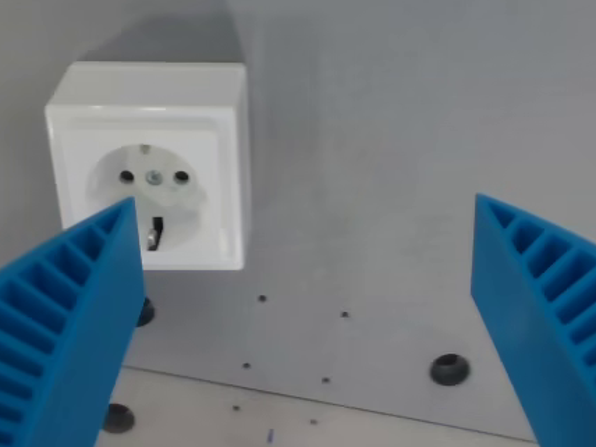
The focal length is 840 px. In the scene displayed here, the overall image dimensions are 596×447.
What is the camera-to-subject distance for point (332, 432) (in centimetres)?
39.1

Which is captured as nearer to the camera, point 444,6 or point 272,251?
point 444,6

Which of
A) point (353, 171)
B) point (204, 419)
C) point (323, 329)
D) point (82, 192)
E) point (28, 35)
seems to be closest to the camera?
point (82, 192)

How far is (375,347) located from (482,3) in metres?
0.15

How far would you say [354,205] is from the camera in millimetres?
337

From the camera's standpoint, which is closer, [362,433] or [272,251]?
[272,251]

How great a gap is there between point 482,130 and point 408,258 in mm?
62

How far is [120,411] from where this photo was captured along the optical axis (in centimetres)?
38.7

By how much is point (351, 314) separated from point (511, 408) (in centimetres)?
9.0

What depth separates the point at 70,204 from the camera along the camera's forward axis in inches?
11.25

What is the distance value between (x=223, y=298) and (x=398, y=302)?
7.5cm

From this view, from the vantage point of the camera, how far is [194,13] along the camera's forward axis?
302mm

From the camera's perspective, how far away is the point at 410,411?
1.265 ft

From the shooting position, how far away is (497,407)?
0.38 meters

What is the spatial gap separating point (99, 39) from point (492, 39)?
14.3cm

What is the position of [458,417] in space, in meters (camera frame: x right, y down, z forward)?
(0.074, 0.089, 0.387)

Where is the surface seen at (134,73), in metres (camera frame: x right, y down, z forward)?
(-0.058, -0.053, 0.299)

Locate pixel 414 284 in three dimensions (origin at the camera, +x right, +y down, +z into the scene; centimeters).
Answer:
(4.9, 2.6, 35.5)

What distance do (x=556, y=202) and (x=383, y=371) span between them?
0.348 ft

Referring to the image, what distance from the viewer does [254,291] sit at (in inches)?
14.04

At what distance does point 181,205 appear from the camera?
0.30 m

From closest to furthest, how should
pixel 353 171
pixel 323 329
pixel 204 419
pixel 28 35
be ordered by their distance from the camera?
pixel 28 35
pixel 353 171
pixel 323 329
pixel 204 419
